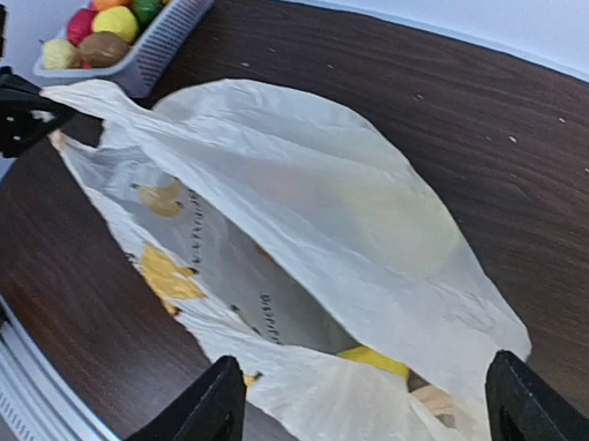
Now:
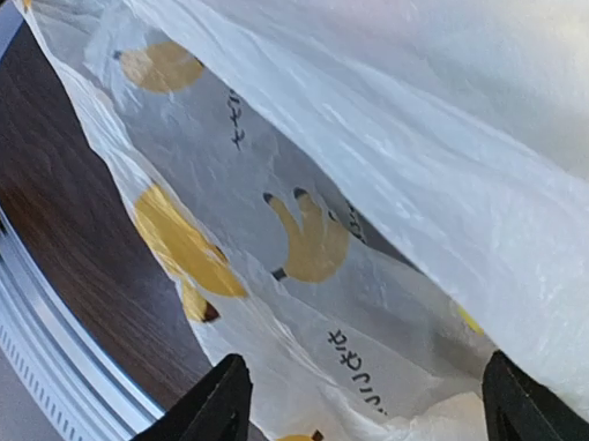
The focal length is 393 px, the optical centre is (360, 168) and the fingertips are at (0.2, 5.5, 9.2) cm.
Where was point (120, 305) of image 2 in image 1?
[113, 385]
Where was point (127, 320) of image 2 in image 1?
[119, 396]
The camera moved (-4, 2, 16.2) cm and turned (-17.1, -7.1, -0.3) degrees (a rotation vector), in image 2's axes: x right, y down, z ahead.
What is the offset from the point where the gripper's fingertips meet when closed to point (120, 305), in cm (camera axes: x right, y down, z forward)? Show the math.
In image 1: (113, 385)
Lens distortion: too large to triangulate
Depth ≈ 26.4 cm
Right of the camera ≈ -19.4 cm
Down from the camera ≈ 11.1 cm
Offset = (right, down, depth) − fingertips = (-19.4, 11.1, 26.4) − (0.2, 5.5, 9.2) = (-19.6, 5.6, 17.2) cm
If I closed now, would that point be between the fingertips? no
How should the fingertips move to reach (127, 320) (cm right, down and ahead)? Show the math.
In image 1: (119, 396)
Lens distortion: too large to triangulate
Depth ≈ 26.0 cm
Right of the camera ≈ -18.6 cm
Down from the camera ≈ 12.2 cm
Offset = (right, down, depth) − fingertips = (-18.6, 12.2, 26.0) − (0.2, 5.5, 9.2) = (-18.8, 6.7, 16.8) cm
If I closed now, would that point be between the fingertips? no
